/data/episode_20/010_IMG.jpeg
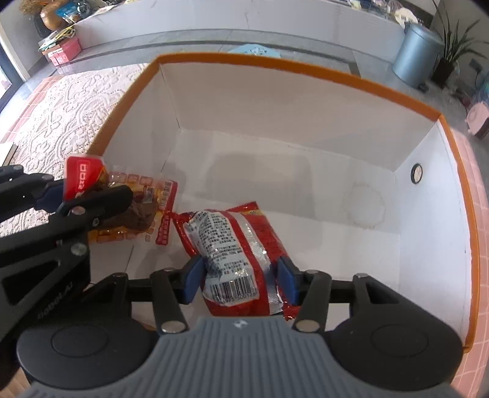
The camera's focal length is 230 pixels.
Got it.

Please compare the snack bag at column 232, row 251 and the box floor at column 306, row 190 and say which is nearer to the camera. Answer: the snack bag
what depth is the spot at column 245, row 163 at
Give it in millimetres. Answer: 257 millimeters
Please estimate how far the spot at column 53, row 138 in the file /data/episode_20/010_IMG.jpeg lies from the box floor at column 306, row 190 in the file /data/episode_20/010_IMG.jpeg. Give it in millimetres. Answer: 428 millimeters
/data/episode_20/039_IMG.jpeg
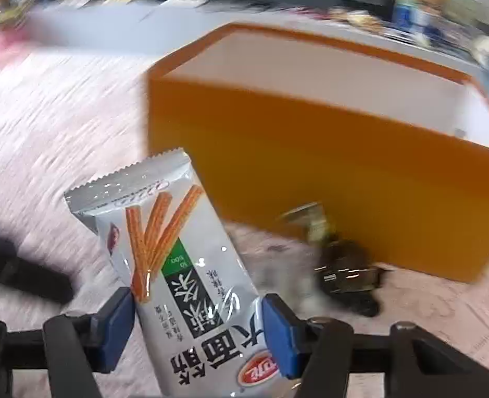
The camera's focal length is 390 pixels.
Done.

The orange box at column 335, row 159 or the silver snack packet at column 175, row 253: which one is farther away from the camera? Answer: the orange box
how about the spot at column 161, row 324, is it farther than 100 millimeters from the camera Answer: yes
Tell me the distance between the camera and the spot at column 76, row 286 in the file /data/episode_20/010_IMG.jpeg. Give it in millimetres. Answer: 66 millimeters
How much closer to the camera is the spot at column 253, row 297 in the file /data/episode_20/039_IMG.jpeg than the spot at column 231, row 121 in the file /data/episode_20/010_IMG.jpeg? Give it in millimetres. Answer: 114 millimeters
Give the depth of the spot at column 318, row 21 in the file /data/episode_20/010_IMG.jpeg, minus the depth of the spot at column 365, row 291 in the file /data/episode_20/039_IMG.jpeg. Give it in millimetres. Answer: 753 millimeters
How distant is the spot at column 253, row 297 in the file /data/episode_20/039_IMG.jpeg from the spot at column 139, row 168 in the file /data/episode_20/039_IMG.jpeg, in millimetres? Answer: 68 millimeters
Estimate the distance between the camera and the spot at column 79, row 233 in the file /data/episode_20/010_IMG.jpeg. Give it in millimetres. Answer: 85 millimeters
